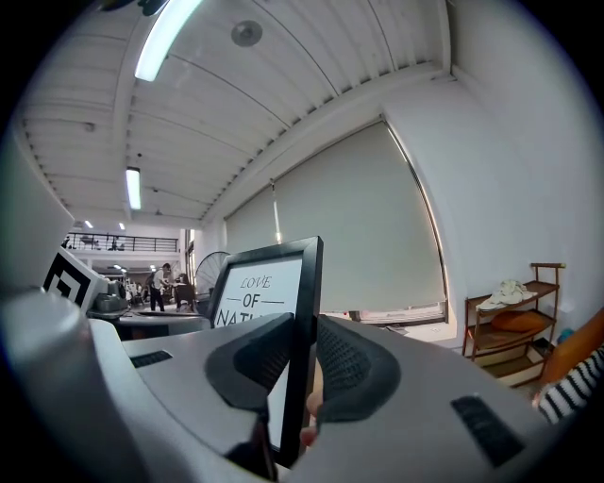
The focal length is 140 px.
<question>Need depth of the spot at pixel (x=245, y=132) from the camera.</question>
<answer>Its depth is about 178.5 centimeters.</answer>
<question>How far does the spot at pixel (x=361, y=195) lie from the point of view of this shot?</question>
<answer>Depth: 156.5 centimeters.</answer>
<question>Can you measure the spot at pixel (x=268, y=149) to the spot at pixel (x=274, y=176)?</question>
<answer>Straight line: 48.4 centimeters.</answer>
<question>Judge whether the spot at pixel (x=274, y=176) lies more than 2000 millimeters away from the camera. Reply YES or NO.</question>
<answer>YES.</answer>
